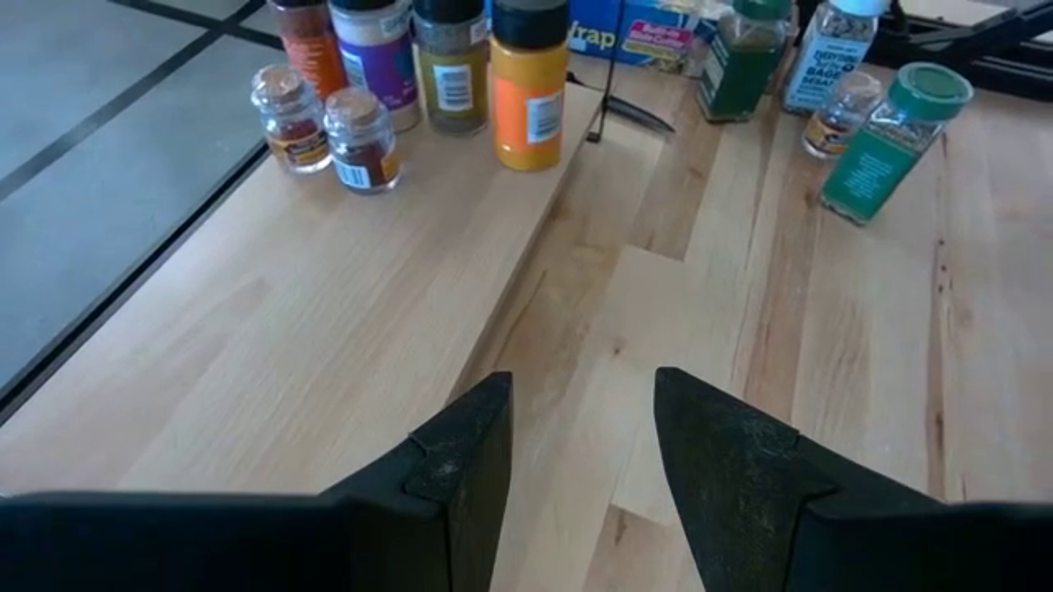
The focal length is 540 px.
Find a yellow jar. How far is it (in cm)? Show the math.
Pixel: (528, 56)
Endpoints: (492, 85), (563, 85)
Size in the image = 563 - 492 = 71 px
Physical size ≈ 4.3 cm
Depth = focal length × physical size / size in the image = 540 × 4.3 / 71 = 32.7 cm
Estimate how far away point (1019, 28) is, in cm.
47.7
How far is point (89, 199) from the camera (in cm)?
147.8
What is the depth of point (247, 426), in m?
0.26
